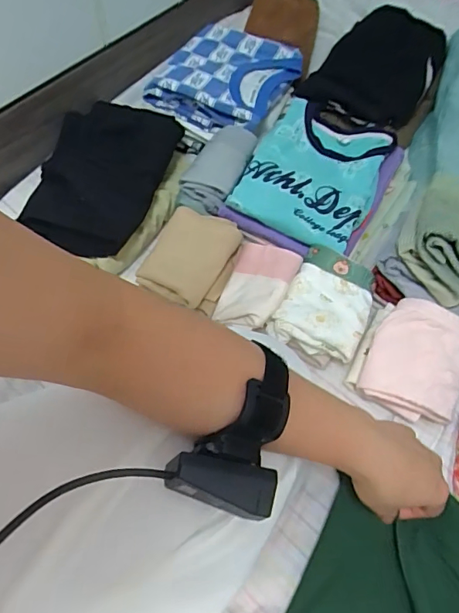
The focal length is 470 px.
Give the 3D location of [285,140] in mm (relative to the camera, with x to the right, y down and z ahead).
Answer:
(70, -207, 592)

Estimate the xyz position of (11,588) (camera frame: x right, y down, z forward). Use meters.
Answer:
(-0.144, 0.187, 0.314)

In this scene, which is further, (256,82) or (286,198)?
(256,82)

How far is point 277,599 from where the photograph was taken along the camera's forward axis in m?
0.40

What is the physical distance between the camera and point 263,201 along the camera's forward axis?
0.54 meters

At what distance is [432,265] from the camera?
1.497 ft

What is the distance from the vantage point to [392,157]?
60.8 centimetres

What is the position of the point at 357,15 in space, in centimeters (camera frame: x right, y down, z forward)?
(21.4, -48.6, 79.4)

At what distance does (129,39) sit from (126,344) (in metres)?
0.55

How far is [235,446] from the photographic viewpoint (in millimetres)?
313

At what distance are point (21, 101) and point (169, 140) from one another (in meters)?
0.18

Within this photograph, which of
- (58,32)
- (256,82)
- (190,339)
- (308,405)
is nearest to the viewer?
(190,339)

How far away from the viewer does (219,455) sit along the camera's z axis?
1.007ft

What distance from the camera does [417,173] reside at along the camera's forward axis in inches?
24.83

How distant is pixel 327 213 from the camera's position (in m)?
0.55

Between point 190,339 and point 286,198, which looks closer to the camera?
point 190,339

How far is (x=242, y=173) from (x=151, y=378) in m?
0.35

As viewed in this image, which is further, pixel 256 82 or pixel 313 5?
pixel 313 5

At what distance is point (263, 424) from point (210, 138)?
441 mm

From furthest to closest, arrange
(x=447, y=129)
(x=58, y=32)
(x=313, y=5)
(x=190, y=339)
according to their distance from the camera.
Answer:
1. (x=313, y=5)
2. (x=447, y=129)
3. (x=58, y=32)
4. (x=190, y=339)

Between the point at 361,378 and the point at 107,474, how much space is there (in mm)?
263

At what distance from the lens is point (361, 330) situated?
1.558 feet

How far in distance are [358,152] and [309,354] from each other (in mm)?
279
